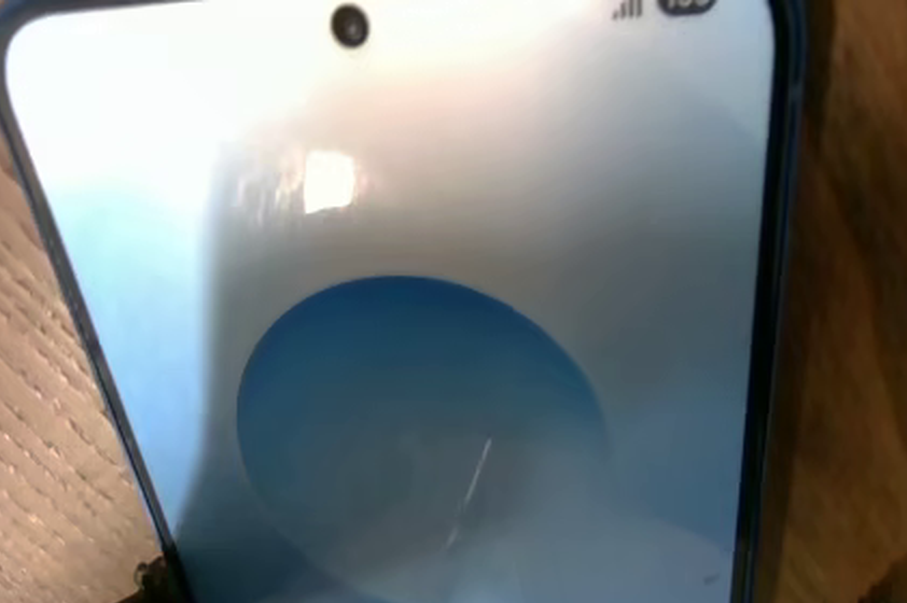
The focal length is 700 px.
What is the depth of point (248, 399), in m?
0.085
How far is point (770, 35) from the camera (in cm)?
6.0
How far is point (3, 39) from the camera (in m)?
0.068
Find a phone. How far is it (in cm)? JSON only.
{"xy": [410, 212], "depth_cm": 7.1}
